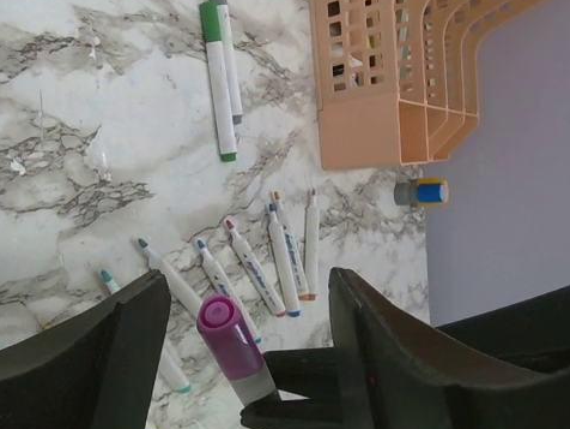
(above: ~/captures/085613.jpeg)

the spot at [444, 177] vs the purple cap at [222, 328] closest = The purple cap at [222, 328].
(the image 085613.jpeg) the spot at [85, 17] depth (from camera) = 281 millimetres.
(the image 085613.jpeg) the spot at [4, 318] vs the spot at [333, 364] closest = The spot at [333, 364].
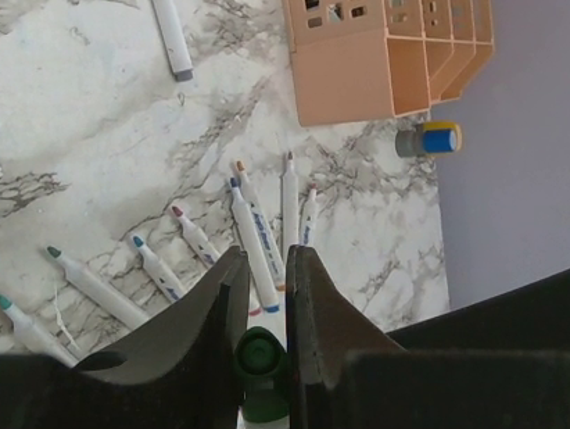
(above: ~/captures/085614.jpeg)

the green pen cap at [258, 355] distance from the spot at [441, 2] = 505 millimetres.
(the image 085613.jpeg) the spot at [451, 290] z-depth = 796 millimetres.
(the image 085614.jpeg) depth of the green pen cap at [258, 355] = 119 millimetres.
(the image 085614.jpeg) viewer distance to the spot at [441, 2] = 531 millimetres.
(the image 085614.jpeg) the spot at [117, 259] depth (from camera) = 317 millimetres.
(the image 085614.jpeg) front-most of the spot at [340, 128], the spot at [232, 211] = The spot at [232, 211].
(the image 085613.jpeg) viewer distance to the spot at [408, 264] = 713 millimetres.
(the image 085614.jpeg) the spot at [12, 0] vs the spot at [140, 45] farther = The spot at [140, 45].
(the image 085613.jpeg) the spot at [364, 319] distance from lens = 101 millimetres.
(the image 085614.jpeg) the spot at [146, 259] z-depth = 328 millimetres.
